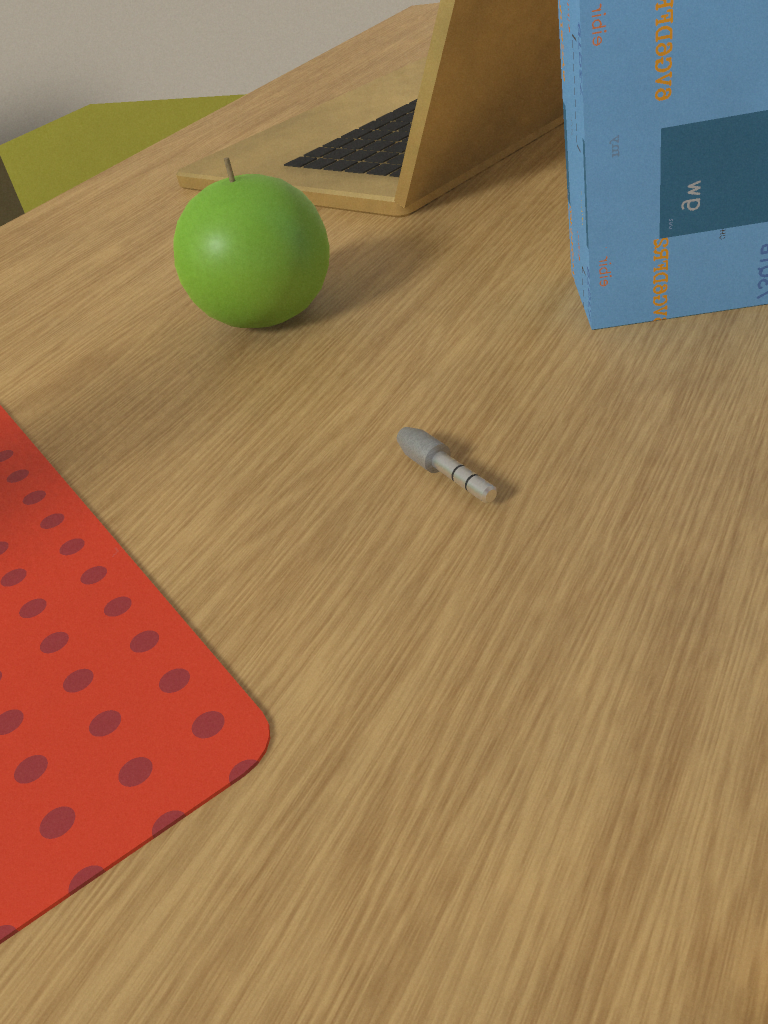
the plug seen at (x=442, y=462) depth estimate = 30.2 centimetres
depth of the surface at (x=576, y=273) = 39.9 centimetres
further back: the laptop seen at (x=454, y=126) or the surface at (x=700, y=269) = the laptop seen at (x=454, y=126)
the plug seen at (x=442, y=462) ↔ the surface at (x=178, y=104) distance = 570.2 centimetres
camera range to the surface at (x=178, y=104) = 531.5 centimetres
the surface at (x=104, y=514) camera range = 32.8 centimetres
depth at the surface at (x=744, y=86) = 31.3 centimetres
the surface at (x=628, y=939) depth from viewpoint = 17.7 centimetres
